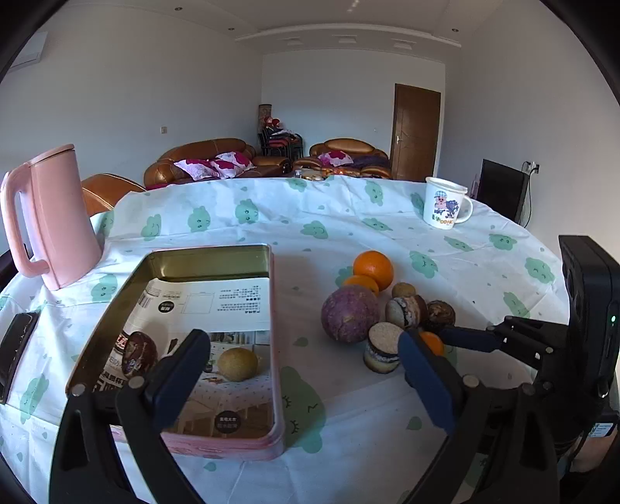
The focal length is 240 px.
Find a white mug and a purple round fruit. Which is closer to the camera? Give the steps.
White mug: pixel (444, 198), depth: about 40.8 cm
Purple round fruit: pixel (349, 312), depth: about 17.3 cm
Compare the depths: 17.3 < 40.8
Answer: purple round fruit
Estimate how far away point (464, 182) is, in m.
2.71
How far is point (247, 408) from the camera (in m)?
0.14
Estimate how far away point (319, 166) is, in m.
3.30
